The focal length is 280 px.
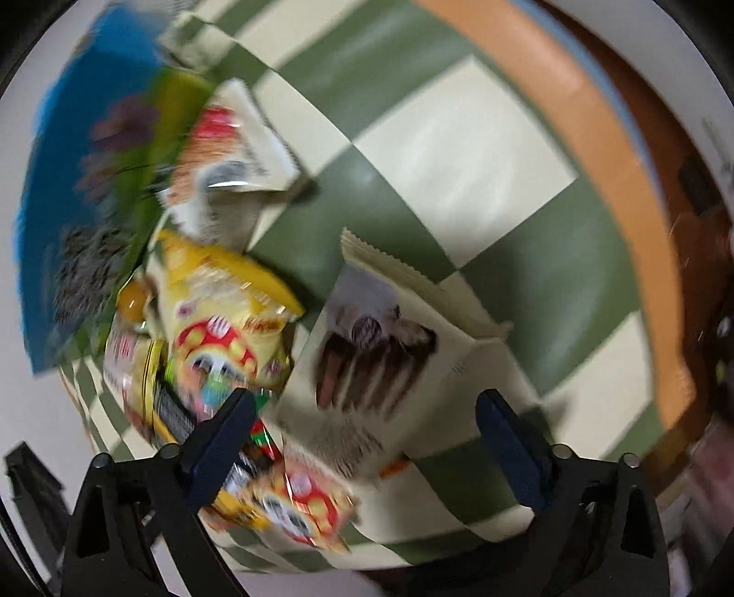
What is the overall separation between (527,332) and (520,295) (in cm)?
1.8

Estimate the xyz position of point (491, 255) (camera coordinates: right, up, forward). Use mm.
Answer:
(56, 24, 116)

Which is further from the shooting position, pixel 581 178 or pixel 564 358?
pixel 564 358

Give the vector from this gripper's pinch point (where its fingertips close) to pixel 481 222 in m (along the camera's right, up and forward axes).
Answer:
(0.050, 0.075, -0.015)

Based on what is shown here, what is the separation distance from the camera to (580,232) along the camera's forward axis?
0.097 m

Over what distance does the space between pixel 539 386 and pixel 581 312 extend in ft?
0.138

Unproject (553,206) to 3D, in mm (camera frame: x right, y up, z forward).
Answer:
(83, 46, 100)

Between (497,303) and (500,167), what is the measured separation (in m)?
0.062

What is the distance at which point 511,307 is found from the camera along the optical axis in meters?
0.117

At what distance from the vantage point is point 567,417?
11.5 cm

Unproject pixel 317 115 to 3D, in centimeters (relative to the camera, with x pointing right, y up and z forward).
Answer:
(-2.6, 10.6, 12.7)

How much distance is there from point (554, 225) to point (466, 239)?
0.043 m

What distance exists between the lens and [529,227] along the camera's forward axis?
0.349 feet

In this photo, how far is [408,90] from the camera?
0.107m

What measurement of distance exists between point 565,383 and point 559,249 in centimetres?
6.6

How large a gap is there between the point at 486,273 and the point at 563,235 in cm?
4.2

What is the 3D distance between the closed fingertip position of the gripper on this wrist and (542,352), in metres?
0.086

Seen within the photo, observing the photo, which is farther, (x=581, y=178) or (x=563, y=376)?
(x=563, y=376)

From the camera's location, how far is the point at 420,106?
4.24 inches

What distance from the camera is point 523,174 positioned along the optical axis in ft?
0.330

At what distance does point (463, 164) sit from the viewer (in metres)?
0.109

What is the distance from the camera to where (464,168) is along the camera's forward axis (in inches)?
4.32
